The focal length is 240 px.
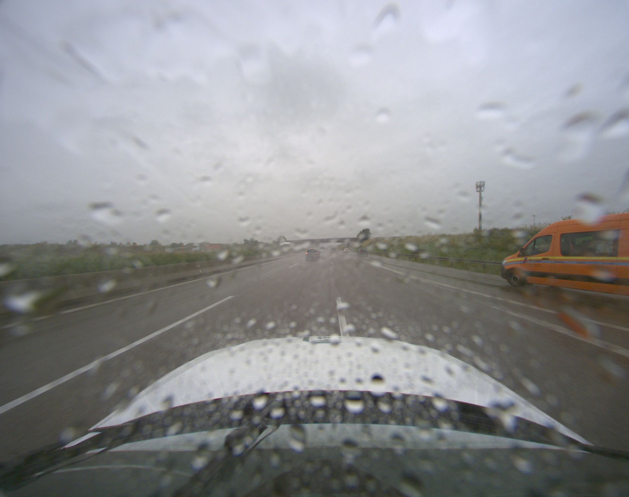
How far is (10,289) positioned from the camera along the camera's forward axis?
603cm

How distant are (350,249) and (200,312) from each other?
69.0 m

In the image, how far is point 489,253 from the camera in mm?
21542

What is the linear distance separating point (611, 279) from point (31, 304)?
52.5 feet

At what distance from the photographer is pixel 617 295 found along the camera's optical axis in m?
6.47

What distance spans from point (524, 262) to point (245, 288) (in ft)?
36.0

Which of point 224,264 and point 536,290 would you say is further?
point 224,264

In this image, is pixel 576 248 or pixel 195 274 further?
pixel 195 274

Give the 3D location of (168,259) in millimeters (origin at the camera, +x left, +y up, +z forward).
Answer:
(7990, -637, 12527)

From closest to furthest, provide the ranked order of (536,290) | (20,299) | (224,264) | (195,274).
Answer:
(20,299), (536,290), (195,274), (224,264)

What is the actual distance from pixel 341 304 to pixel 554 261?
7838 millimetres

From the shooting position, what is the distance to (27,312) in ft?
20.3

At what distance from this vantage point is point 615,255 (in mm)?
6610

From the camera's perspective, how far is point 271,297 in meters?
7.38

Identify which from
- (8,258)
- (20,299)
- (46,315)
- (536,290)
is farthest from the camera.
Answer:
(536,290)

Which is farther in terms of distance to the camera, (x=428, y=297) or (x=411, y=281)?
(x=411, y=281)

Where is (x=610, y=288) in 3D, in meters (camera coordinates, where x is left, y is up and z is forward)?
(-8.38, -1.17, 6.76)

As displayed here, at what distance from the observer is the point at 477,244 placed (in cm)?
2462

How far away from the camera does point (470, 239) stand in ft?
88.2

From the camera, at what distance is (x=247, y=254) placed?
2398 cm

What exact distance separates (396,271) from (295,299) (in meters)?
9.40

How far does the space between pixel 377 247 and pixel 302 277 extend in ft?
196

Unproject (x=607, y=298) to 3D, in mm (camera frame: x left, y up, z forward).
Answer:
(-8301, -1460, 6770)
